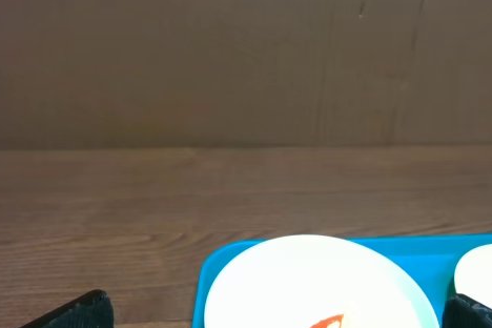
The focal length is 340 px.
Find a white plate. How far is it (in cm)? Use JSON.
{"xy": [303, 280], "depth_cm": 32.6}
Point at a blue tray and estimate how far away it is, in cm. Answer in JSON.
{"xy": [427, 254], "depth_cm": 37.0}
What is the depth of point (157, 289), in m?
0.32
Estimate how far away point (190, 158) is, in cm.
57.0
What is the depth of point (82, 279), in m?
0.33
